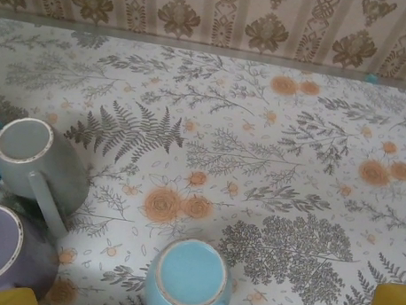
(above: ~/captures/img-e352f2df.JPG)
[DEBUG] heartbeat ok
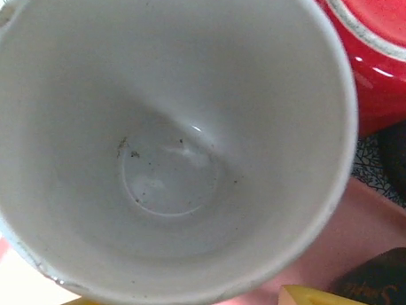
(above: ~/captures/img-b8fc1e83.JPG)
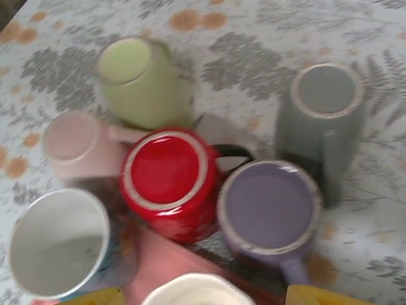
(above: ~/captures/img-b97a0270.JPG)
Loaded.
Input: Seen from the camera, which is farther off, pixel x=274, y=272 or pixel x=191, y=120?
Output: Pixel x=191, y=120 is more distant.
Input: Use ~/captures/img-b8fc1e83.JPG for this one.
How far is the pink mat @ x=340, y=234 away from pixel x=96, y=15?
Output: Looks like 15.0 cm.
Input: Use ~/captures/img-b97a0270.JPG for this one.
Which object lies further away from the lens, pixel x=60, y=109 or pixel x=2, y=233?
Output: Pixel x=60, y=109 sits farther back.
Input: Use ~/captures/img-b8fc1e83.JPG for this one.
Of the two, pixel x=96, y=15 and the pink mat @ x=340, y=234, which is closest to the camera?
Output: Pixel x=96, y=15 is closer.
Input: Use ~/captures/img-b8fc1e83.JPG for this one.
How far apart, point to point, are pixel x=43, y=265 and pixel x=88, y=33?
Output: Roughly 5.7 cm.
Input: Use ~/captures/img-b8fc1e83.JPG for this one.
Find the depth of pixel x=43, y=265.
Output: It's 6.3 cm away.
